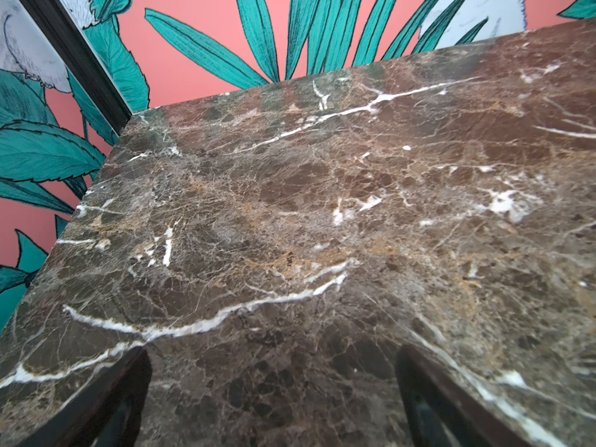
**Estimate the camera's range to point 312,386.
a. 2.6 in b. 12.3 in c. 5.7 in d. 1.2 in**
c. 5.7 in

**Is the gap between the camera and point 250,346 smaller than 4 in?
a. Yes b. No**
b. No

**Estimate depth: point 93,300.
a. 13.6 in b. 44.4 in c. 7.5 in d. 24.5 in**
c. 7.5 in

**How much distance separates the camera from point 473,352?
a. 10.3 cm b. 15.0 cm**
b. 15.0 cm

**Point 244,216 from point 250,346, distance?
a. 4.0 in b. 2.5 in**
a. 4.0 in

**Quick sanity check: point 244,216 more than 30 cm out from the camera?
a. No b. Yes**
a. No

